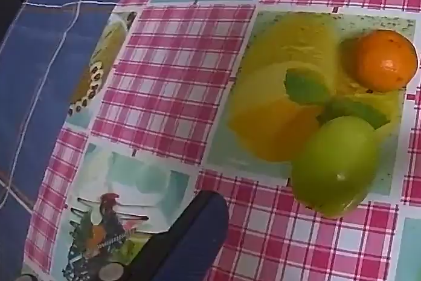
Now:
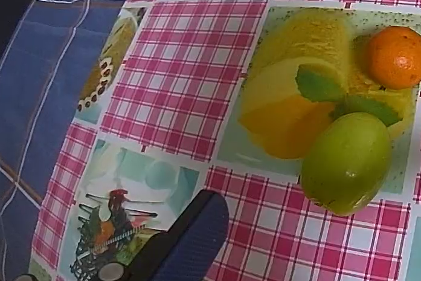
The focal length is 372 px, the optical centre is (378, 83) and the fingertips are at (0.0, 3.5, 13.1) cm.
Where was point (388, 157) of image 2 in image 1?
[376, 159]
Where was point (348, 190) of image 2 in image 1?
[337, 192]
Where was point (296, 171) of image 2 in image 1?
[285, 174]
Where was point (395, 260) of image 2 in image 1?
[384, 260]
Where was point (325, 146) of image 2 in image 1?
[314, 149]
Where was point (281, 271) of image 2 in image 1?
[271, 272]
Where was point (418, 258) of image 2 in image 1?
[407, 259]
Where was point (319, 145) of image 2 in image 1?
[308, 148]
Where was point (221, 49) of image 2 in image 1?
[211, 53]
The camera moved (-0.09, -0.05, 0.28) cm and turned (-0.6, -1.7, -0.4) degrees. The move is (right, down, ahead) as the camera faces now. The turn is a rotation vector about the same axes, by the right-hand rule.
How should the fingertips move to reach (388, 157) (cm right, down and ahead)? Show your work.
Same point in image 1: (376, 159)
Lens distortion: small
With the camera's turn undone = (376, 159) rotated by (0.6, 1.7, 0.4) degrees = (387, 155)
Parallax in y = 155 - 157 = -2 px, too small to triangulate
Estimated depth ≈ 17.5 cm
Right of the camera = (x - centre x) · depth / focal length = (388 - 378) · 17.5 / 372 = 0.5 cm
Down from the camera = (y - centre y) · depth / focal length = (157 - 83) · 17.5 / 372 = 3.5 cm
From the fingertips = (right, down, depth) - fingertips = (0.5, 3.5, 17.5) - (0.0, 3.5, 13.1) = (0.5, 0.0, 4.4) cm
Between the fingers? no
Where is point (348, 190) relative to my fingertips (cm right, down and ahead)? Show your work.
Same point in image 1: (337, 192)
Lens distortion: small
With the camera's turn undone = (337, 192) rotated by (0.6, 1.7, 0.4) degrees = (348, 187)
Parallax in y = 187 - 190 = -3 px, too small to triangulate
Estimated depth ≈ 16.1 cm
Right of the camera ≈ -1.4 cm
Down from the camera ≈ 4.8 cm
From the fingertips = (right, down, depth) - fingertips = (-1.4, 4.8, 16.1) - (0.0, 3.5, 13.1) = (-1.4, 1.3, 3.0) cm
Between the fingers? no
